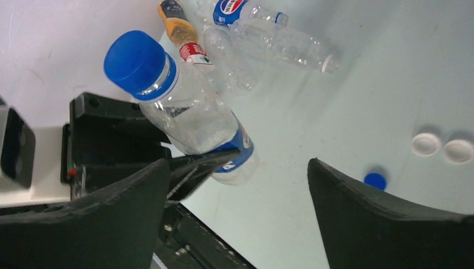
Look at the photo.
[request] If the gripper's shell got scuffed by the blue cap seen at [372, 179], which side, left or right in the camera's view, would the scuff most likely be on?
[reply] Right.
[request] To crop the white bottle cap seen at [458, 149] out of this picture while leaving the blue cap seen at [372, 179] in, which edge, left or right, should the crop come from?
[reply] Right.
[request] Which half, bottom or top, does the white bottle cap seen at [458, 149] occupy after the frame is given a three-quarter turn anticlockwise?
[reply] Bottom.
